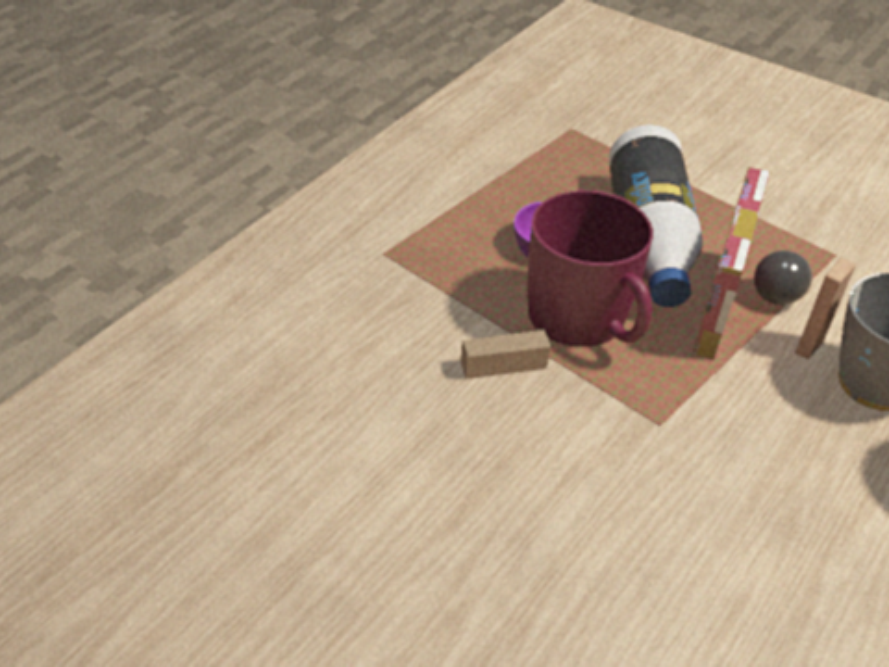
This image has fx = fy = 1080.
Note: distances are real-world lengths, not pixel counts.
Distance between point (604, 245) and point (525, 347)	118 mm
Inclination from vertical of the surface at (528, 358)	1 degree
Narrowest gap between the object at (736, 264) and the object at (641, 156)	13 mm
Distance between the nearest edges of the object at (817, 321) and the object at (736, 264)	53 mm
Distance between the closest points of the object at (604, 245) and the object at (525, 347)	13 mm
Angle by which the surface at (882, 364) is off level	81 degrees
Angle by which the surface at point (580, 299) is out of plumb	3 degrees
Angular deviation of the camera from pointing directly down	46 degrees
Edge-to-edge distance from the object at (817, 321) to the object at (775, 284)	23 mm
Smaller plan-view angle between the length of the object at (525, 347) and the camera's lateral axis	13 degrees
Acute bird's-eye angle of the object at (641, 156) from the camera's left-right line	89 degrees
